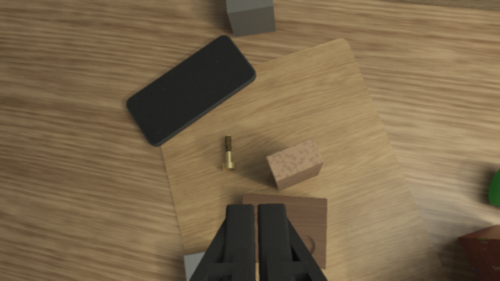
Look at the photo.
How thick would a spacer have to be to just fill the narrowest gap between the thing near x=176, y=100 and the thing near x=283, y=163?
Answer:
Roughly 4 in.
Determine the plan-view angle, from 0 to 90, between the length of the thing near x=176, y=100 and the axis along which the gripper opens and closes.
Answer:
Roughly 33°.
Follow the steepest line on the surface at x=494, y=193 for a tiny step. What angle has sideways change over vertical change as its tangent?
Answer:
Roughly 0°.
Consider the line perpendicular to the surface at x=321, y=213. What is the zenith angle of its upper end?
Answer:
Roughly 0°.
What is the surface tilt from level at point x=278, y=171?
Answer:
Roughly 0°.
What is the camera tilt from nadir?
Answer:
Roughly 16°.
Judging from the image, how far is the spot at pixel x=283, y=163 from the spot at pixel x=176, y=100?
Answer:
Roughly 7 in.
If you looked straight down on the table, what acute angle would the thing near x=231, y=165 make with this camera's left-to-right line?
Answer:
Roughly 87°.
